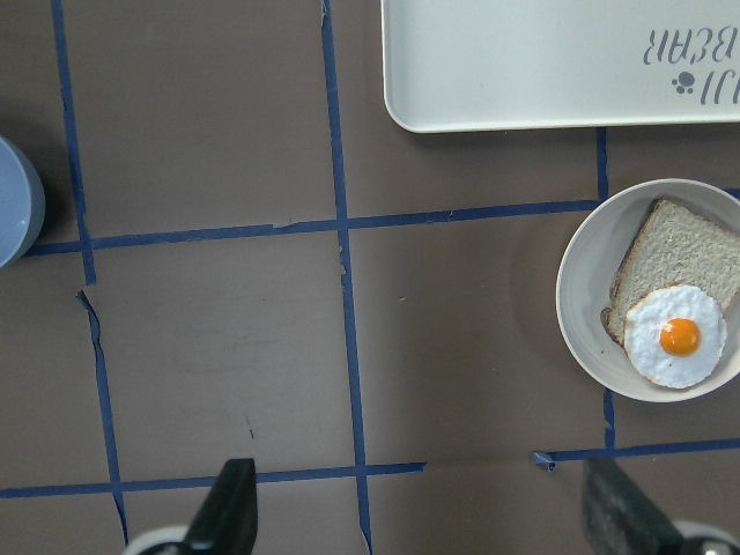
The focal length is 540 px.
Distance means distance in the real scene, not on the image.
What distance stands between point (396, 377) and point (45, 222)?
1.186ft

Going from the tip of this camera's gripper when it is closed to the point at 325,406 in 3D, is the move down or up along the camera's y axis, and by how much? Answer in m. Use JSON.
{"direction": "down", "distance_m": 0.065}

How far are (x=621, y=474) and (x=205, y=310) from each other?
43.9cm

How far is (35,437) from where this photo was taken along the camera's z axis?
0.525 meters

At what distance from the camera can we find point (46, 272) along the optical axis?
0.508 meters

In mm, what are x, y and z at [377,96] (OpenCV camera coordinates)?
(4, -167, 488)

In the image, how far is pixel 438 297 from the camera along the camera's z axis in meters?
0.505

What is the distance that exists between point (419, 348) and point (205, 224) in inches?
9.16

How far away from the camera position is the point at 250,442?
0.522 metres

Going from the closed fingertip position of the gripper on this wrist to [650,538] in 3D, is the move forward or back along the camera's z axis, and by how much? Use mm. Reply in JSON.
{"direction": "back", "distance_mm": 51}

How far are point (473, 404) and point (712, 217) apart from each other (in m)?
0.275

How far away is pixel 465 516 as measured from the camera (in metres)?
0.527

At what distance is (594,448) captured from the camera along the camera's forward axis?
0.518 m

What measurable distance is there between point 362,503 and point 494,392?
0.556ft

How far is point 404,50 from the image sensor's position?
0.482m

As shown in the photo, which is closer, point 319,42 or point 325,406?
point 319,42

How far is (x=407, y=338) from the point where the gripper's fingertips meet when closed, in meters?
0.350

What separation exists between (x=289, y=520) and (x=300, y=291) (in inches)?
8.99

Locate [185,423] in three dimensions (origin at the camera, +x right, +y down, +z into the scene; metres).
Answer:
(-0.182, 0.140, 0.521)

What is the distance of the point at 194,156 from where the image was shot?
496 millimetres

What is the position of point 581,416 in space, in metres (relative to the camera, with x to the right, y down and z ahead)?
(0.200, 0.132, 0.515)

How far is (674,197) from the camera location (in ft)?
1.565

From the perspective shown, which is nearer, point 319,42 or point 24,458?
point 319,42

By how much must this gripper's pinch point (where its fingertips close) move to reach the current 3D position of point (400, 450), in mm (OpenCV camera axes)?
(14, 108, 361)
